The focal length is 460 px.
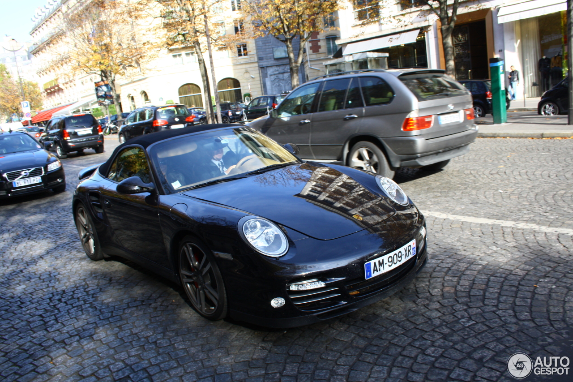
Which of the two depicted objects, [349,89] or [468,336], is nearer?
[468,336]

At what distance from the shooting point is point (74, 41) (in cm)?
3769

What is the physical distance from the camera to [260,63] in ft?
150

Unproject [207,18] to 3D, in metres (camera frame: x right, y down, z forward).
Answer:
(-4.45, -9.78, 26.23)

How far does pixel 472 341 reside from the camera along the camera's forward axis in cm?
270

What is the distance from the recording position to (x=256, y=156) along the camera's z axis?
14.3 ft

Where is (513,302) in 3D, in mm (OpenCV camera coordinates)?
(1508, 744, 3082)

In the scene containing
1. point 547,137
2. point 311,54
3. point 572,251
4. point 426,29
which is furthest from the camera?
point 311,54

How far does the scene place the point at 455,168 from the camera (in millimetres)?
7812

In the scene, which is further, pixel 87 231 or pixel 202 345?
pixel 87 231

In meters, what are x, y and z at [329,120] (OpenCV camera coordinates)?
(0.70, -1.17, 7.64)

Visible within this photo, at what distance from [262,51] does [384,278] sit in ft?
147

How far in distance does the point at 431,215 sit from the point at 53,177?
8.37m

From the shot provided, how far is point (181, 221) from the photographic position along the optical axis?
134 inches

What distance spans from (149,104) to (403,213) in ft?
149

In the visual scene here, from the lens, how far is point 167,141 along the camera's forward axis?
4227mm

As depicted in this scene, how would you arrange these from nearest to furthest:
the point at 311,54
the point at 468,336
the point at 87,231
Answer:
the point at 468,336 < the point at 87,231 < the point at 311,54

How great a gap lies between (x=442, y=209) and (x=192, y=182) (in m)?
3.12

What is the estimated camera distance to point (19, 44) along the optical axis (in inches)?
1582

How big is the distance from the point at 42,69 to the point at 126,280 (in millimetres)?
48627

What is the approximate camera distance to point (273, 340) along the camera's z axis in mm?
3041

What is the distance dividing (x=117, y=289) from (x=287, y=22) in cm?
2116

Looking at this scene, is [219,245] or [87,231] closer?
[219,245]
